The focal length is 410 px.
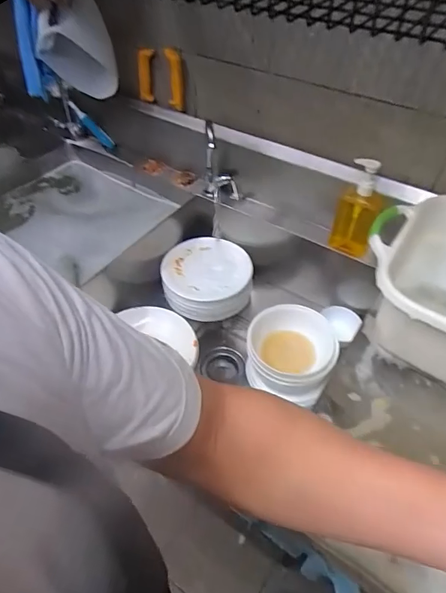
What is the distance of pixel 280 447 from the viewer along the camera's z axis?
0.33 m

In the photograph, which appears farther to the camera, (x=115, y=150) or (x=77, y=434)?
(x=115, y=150)

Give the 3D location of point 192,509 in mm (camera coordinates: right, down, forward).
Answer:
(-103, 709, 1367)

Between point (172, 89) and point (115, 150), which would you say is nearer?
point (172, 89)

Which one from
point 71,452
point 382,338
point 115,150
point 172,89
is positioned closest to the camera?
point 71,452

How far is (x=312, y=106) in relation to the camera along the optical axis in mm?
916

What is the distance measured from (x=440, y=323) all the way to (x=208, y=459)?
1.395 ft

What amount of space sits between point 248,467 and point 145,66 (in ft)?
3.45

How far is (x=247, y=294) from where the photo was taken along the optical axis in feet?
3.35

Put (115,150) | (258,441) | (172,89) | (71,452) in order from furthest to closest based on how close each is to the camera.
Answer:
(115,150), (172,89), (258,441), (71,452)

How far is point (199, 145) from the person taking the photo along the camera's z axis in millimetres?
1102

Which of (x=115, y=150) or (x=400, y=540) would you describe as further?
(x=115, y=150)

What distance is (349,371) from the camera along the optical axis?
0.76 metres

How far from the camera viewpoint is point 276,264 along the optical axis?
116.7 centimetres

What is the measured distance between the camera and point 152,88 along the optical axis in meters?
1.10

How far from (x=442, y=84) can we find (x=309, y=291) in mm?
577

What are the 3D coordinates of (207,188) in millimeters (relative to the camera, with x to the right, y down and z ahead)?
(-41, -291, 1097)

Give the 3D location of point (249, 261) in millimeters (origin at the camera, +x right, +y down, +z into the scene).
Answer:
(70, -92, 1079)

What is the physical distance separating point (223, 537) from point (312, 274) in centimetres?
88.4

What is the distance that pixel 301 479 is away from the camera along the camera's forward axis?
320 mm

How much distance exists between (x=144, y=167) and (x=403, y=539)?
1.13m

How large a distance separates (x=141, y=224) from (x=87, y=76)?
0.40m

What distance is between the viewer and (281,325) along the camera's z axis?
93.5 centimetres
